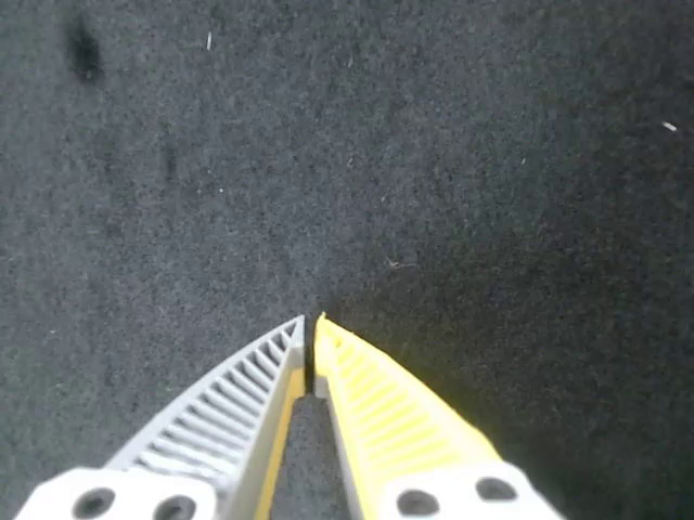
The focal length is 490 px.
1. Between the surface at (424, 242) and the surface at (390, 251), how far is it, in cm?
Around 1 cm.
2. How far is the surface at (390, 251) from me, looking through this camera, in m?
Looks like 0.14 m.
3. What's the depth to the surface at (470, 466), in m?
Close to 0.08 m.
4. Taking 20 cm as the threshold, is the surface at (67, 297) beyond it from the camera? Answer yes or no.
No.
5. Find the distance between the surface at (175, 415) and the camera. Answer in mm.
The depth is 90 mm.
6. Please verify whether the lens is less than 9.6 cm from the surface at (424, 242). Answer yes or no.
No.
